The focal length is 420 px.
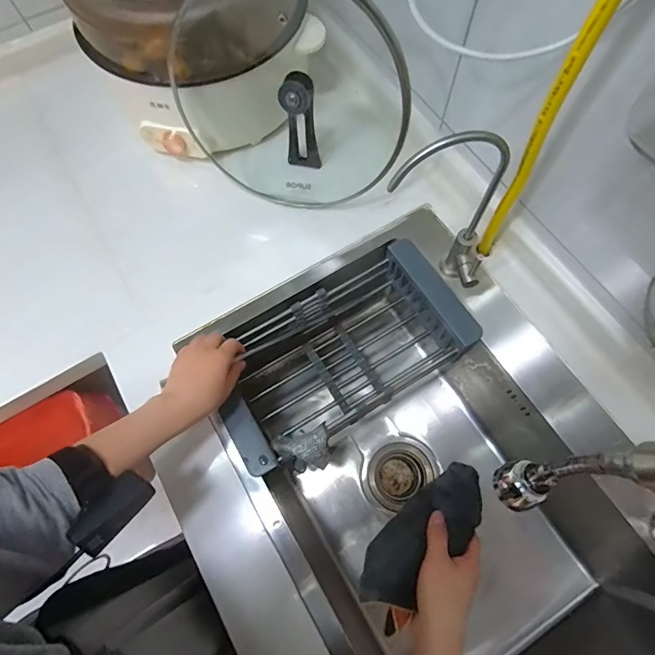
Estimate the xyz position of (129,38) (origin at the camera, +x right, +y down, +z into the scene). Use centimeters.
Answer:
(-26.6, -38.7, 56.6)

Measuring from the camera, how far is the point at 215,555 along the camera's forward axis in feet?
1.703

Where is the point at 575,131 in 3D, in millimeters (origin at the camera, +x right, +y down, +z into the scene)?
(267, -211, 455)

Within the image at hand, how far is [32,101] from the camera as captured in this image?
791 millimetres

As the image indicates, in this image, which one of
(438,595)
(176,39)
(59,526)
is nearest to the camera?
(59,526)

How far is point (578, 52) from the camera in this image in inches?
13.27

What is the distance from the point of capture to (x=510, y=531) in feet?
2.247

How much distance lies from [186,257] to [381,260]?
1.002 feet

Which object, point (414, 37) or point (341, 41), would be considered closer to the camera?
point (414, 37)

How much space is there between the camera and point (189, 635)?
441 mm

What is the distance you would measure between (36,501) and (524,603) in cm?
67.4

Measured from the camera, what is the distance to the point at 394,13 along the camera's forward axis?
0.610 m

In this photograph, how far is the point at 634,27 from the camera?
1.188 feet

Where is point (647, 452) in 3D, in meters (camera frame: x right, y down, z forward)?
(0.196, 0.076, 0.259)

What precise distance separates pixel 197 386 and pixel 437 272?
1.288ft

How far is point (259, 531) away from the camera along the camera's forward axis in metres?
0.531

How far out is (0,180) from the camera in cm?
76.9

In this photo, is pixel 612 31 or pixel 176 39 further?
pixel 176 39

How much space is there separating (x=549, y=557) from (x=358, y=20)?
0.894 metres

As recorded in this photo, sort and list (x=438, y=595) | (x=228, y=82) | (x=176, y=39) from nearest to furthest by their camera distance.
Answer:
(x=438, y=595), (x=176, y=39), (x=228, y=82)

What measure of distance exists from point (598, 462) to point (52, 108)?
0.974 m

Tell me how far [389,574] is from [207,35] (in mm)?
689

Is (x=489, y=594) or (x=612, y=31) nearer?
(x=612, y=31)
